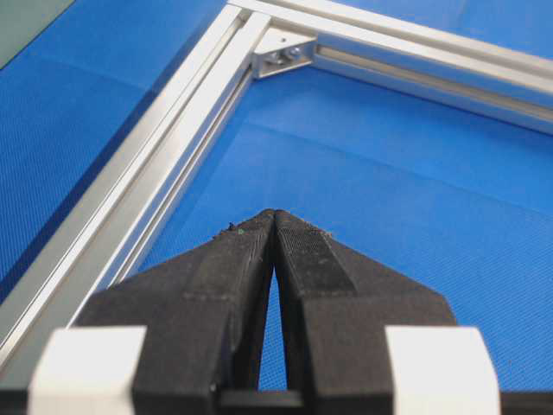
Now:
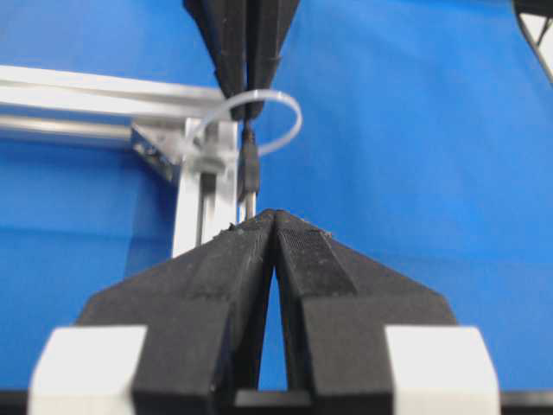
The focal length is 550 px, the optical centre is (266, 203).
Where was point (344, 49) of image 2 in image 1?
out of view
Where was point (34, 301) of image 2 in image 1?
[526, 280]
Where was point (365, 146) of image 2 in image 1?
out of view
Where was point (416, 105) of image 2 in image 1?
out of view
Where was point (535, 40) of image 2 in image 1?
out of view
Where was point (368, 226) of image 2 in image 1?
out of view
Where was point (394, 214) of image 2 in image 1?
out of view
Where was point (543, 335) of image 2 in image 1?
out of view
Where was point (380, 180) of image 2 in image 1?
out of view
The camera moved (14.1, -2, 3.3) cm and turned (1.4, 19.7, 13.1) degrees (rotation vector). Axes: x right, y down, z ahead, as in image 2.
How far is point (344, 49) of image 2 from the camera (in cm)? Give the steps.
Match in image 1: out of view, so can't triangulate
Depth ≈ 44.3 cm
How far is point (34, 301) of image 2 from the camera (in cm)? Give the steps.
Match in image 1: (526, 280)
Lens distortion: small
With the camera's turn undone = (526, 280) rotated by (-1.4, -19.7, -13.1) degrees = (332, 251)
Parallax in x = 332 - 34 = 298 px
Pixels from centre = 332 - 266 = 66 px
Depth = (focal length × move right - pixels from centre × move ahead) / parallax = (550 × 14.1 - 66 × 3.3) / 298 = (7755 - 217.8) / 298 = 7537.2 / 298 = 25.3 cm
